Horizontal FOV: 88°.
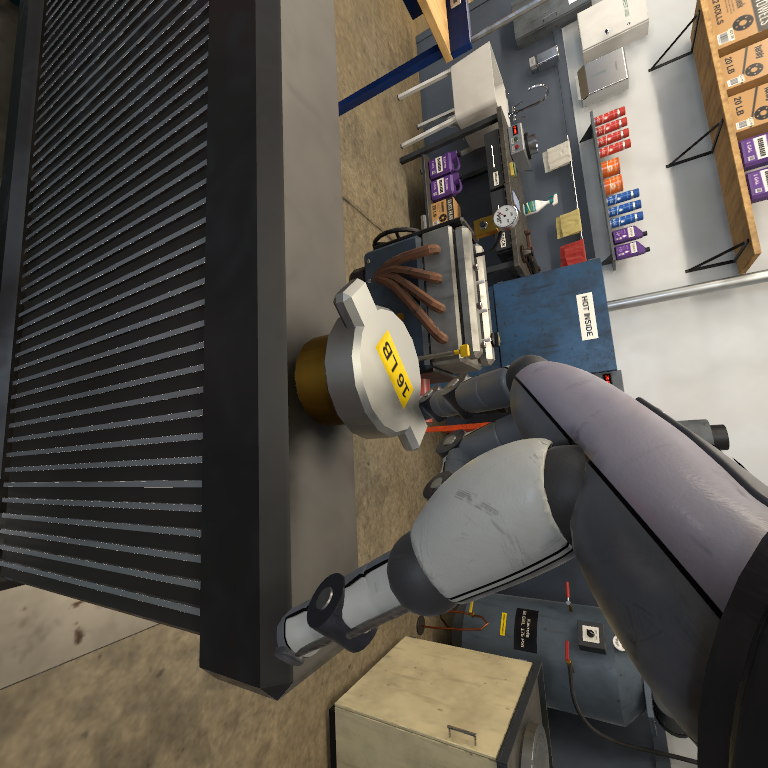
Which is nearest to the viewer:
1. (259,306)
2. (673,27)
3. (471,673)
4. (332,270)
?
(259,306)

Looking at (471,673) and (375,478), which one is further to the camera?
(375,478)

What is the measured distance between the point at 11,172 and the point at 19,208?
34 mm

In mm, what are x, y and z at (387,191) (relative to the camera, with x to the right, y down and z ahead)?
(28, -1551, 3212)

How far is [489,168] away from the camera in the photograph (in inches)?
120.22

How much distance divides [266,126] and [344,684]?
247.3cm

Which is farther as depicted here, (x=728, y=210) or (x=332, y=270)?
(x=728, y=210)

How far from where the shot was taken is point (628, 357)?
3.010m

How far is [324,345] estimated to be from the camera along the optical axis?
0.525ft

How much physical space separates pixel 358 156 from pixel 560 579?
11.526 ft

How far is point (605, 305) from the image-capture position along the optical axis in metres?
2.467

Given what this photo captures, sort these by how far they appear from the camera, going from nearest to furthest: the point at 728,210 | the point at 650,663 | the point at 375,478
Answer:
the point at 650,663 → the point at 375,478 → the point at 728,210

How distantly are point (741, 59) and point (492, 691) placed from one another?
401.6 cm

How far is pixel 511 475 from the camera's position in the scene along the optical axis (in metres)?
0.076

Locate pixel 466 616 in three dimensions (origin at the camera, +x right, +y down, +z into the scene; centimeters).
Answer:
(56.7, 159.9, 274.1)

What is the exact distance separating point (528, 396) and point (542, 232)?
381.9cm

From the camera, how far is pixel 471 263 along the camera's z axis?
1.384 metres

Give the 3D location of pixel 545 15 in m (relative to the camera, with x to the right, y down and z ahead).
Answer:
(1.415, -3.229, 3.493)

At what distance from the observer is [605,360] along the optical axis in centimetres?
243.5

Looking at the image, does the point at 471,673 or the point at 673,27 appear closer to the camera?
the point at 471,673

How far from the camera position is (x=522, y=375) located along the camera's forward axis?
108mm

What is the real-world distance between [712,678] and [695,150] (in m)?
4.066

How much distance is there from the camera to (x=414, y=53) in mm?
4230
